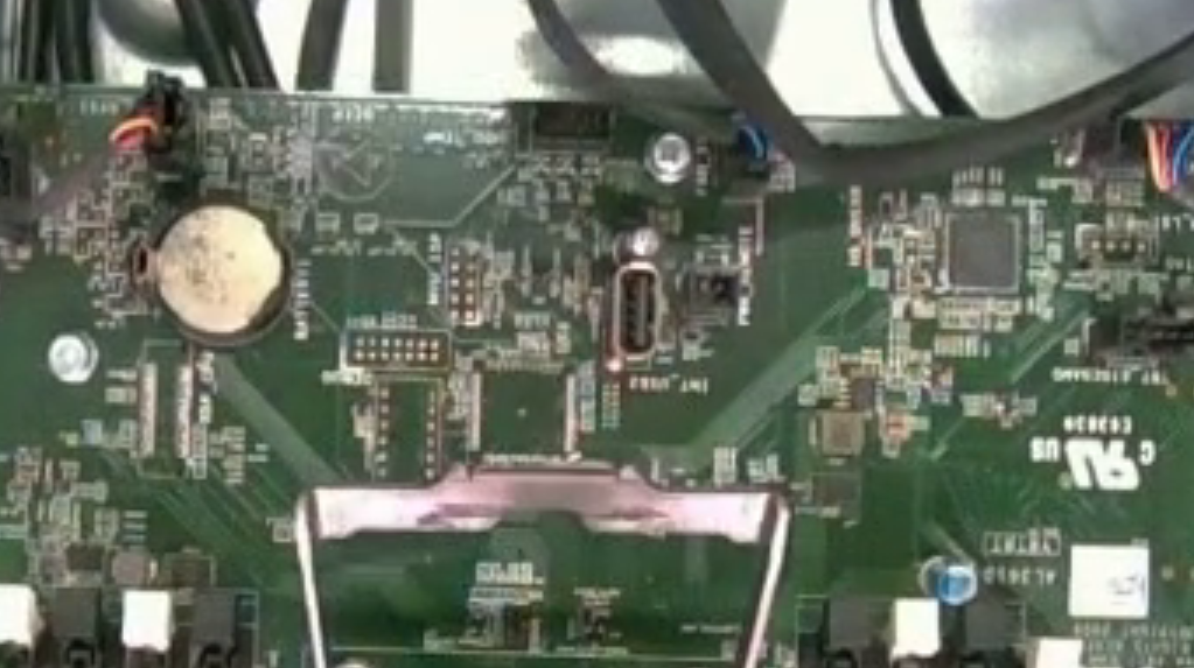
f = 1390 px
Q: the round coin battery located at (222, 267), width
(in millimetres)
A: 20 mm.
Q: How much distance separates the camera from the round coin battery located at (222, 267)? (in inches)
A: 8.6 in.
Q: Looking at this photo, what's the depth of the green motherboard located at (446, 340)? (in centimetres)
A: 22.4 cm.
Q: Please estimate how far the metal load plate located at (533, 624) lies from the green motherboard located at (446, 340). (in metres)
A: 0.048 m.
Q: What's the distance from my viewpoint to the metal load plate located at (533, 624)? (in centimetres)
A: 22.4 cm.
